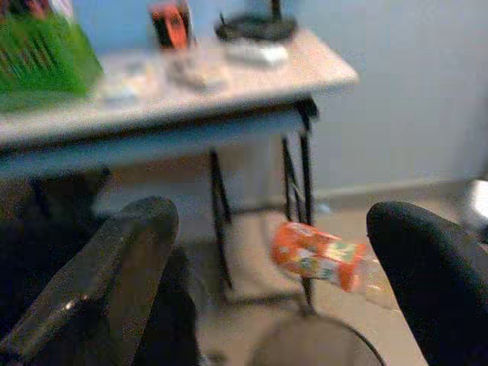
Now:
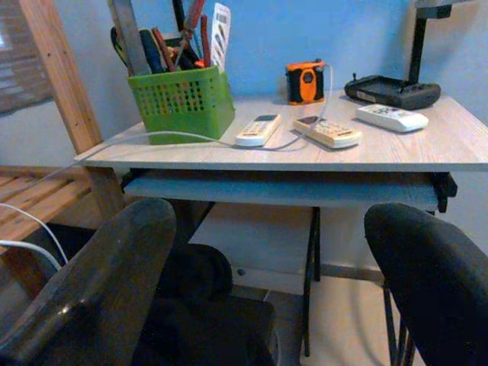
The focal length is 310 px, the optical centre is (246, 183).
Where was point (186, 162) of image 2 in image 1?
[51, 128]
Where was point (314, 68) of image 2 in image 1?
[179, 11]
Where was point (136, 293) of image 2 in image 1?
on the gripper
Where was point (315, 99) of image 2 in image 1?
[185, 43]
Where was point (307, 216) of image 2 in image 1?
[205, 164]
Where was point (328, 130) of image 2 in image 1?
[198, 72]
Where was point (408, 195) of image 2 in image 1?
[280, 124]
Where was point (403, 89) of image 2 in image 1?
[266, 24]
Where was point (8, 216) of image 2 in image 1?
out of view
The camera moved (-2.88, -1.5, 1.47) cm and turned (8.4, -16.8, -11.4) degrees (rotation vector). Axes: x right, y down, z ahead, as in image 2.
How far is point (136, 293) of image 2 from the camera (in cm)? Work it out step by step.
In image 1: it moves with the camera, so can't triangulate
Estimated depth ≈ 7.3 cm
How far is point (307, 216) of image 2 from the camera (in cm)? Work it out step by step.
In image 1: (205, 164)
Lens distortion: small
Without the rotation = (205, 164) rotated by (-8.4, 16.8, 11.4) degrees = (296, 211)
Parallax in x = 296 - 307 = -11 px
Pixels from centre = 296 - 246 = 50 px
Depth = (focal length × move right - pixels from centre × move ahead) / parallax = (310 × (-2.88) - 50 × 1.47) / (-11) = (-892.8 - 73.5) / (-11) = -966.3 / (-11) = 87.8 cm
